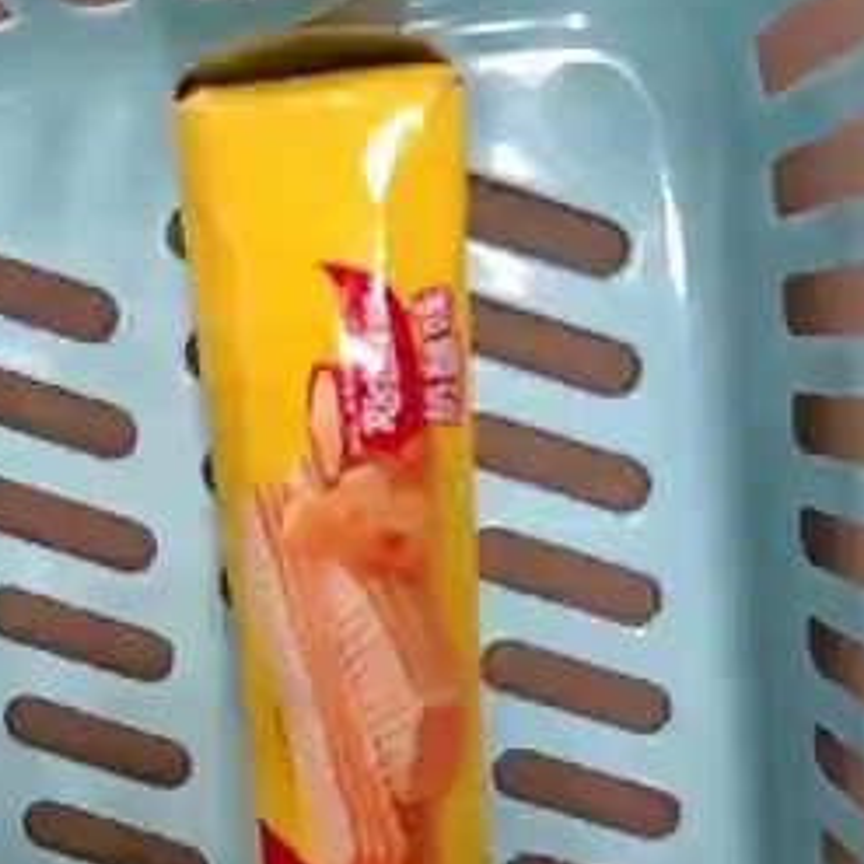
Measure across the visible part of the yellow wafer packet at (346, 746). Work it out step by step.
Real size ≈ 2.7 cm
Edges: (252, 752), (479, 739)
Apparent size = √((479 − 252)² + (752 − 739)²) = 227 px
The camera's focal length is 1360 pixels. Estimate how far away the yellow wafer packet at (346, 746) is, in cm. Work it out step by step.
Distance from the camera = focal length × real size ÷ apparent size = 1360 × 2.7 ÷ 227 = 16.2 cm
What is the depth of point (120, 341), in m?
0.251
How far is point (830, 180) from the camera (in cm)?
19.9
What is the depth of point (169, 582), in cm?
26.0
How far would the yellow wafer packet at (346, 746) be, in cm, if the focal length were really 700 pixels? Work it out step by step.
Distance from the camera = focal length × real size ÷ apparent size = 700 × 2.7 ÷ 227 = 8.3 cm
